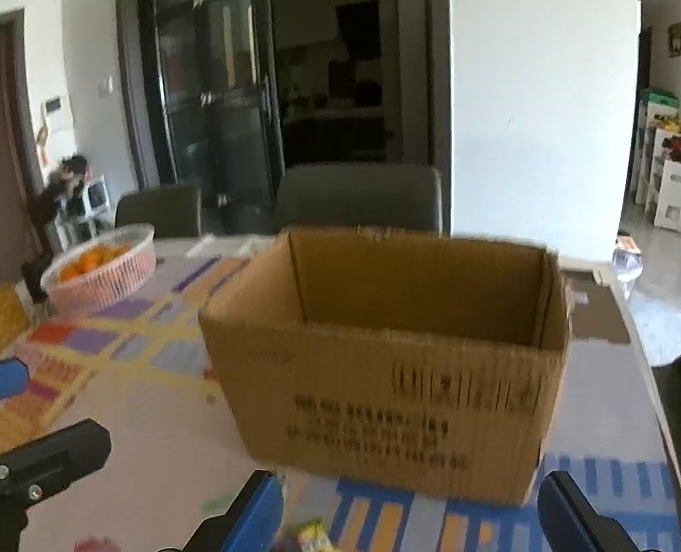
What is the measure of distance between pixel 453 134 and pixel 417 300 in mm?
1125

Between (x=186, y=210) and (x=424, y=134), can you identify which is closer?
(x=186, y=210)

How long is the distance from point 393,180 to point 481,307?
544 millimetres

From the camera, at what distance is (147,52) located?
1.737 m

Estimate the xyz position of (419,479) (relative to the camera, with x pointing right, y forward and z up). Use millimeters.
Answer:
(54, 267, -143)

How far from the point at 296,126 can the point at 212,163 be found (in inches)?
74.52

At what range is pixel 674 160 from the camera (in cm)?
251.0

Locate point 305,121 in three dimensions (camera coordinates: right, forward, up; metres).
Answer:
(-0.348, 3.592, 1.398)

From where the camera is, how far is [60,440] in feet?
0.350

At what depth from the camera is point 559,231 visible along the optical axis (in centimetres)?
131.4

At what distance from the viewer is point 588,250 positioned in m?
1.297

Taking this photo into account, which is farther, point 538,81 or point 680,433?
point 538,81

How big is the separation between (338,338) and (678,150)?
12.220 ft

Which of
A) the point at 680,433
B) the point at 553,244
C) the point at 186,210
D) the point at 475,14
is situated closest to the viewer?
the point at 680,433

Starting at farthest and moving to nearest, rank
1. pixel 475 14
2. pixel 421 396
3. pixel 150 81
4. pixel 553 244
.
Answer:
pixel 150 81 → pixel 553 244 → pixel 475 14 → pixel 421 396

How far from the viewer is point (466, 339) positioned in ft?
1.193

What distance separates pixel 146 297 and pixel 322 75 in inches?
138.49

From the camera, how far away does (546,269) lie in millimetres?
296

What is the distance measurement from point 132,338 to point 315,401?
1.375ft

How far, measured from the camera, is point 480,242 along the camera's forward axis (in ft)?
1.053

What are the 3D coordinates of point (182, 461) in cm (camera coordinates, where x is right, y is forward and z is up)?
(-15.4, 34.2, -16.2)

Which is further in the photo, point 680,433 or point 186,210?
point 186,210

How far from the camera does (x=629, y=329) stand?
0.432m
